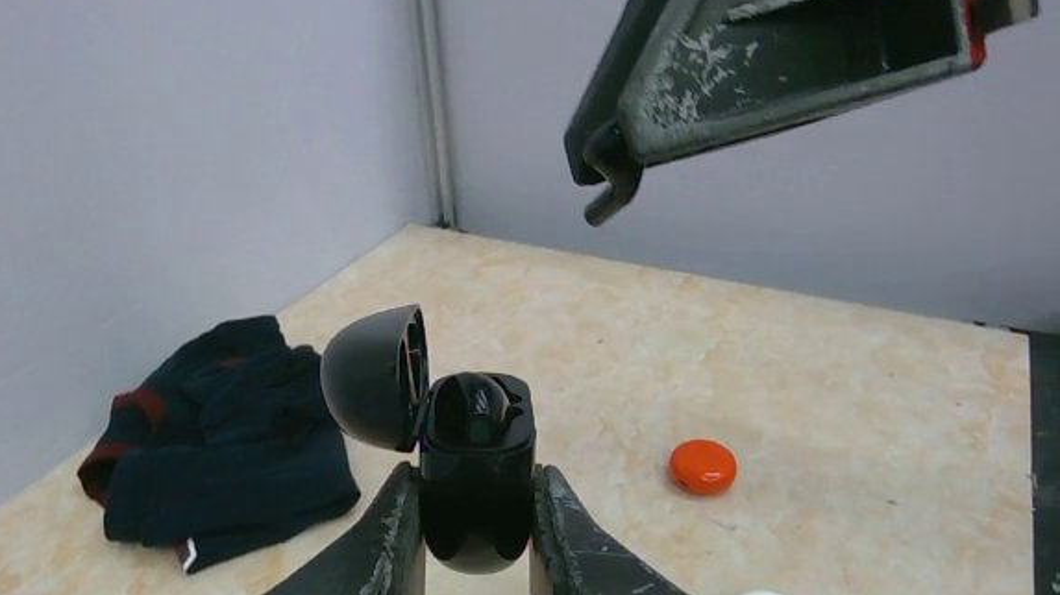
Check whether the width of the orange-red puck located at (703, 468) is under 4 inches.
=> yes
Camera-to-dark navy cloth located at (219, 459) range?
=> Roughly 21.1 inches.
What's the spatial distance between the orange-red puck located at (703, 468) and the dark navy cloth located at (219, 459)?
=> approx 14.1 inches
